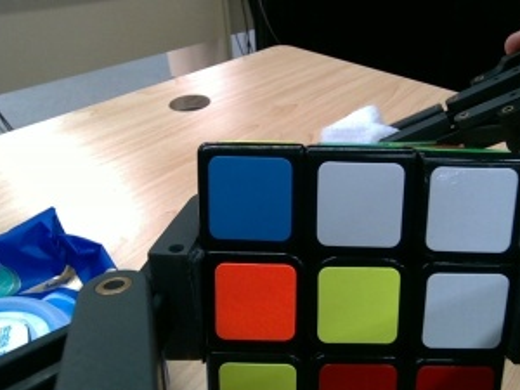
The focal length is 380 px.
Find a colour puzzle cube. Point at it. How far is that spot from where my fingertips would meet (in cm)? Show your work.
Where the fingertips would meet: at (336, 214), depth ≈ 11.2 cm
Colour puzzle cube: at (361, 236), depth ≈ 7.4 cm
Ahead = object depth − fingertip depth = 7.4 − 11.2 = -3.8 cm
Right of the fingertips ≈ 0.2 cm
Down from the fingertips ≈ 0.4 cm
Straight-line distance = √(ahead² + right² + down²) = √((-3.8)² + 0.2² + 0.4²) = 3.8 cm
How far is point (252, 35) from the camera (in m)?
1.842
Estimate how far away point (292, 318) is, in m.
0.078
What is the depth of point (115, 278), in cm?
7.4
